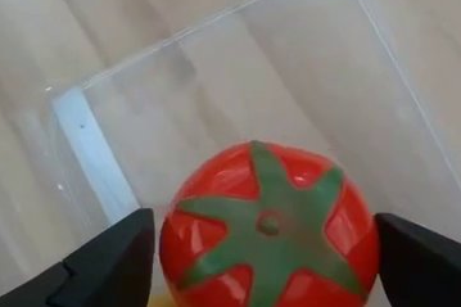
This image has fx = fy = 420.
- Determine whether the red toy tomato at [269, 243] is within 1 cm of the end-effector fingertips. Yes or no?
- no
